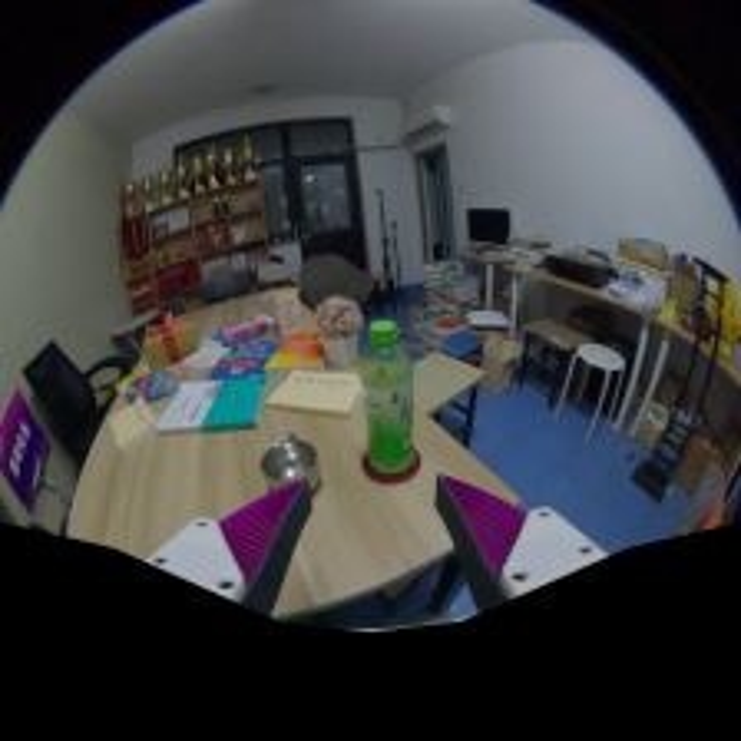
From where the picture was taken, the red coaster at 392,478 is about 0.38 meters away.
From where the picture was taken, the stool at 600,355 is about 1.20 meters away.
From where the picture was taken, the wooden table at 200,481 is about 0.39 meters away.
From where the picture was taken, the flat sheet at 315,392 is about 0.59 meters away.
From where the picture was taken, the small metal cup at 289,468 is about 0.37 meters away.
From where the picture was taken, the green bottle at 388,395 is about 0.32 meters away.
